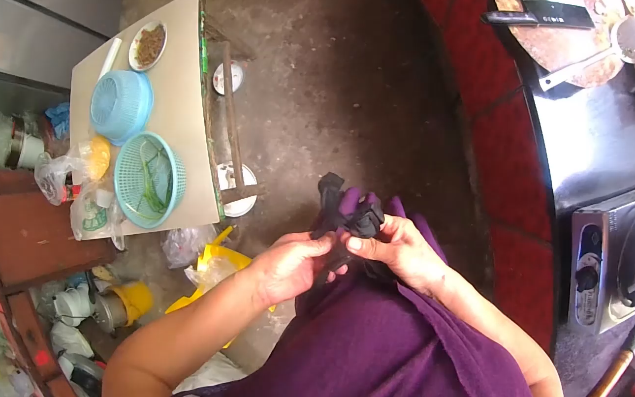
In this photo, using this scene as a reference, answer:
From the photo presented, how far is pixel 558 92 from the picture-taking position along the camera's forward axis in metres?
0.438

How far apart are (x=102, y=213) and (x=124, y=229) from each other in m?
0.159

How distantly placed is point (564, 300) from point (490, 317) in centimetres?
41.3

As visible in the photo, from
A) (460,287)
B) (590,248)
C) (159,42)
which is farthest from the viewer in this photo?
(159,42)

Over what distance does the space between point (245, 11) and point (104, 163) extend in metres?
1.058

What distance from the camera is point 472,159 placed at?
1.151 meters

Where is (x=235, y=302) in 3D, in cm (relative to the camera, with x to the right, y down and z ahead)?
(-9.3, 11.7, 31.7)

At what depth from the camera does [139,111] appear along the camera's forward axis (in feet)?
2.642

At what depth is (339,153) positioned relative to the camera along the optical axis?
1302 millimetres

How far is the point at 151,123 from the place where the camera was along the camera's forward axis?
0.996 meters

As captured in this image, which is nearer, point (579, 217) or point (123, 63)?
point (579, 217)

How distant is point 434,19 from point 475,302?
1163 millimetres

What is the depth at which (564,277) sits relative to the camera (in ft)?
1.598

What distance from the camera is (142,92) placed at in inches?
31.40

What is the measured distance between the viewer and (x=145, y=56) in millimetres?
808

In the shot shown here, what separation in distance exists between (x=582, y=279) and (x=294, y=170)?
1145 mm

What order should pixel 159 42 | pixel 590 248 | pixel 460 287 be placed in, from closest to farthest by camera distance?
1. pixel 460 287
2. pixel 590 248
3. pixel 159 42

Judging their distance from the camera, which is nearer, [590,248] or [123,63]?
[590,248]

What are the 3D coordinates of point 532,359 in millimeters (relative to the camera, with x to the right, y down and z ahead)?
(250, 205, 258)

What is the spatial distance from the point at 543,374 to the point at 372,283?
0.260 m

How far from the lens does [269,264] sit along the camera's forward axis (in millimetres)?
333

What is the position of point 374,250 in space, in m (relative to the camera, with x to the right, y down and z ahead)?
(0.064, 0.059, 0.335)

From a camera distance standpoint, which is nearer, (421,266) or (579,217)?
(421,266)
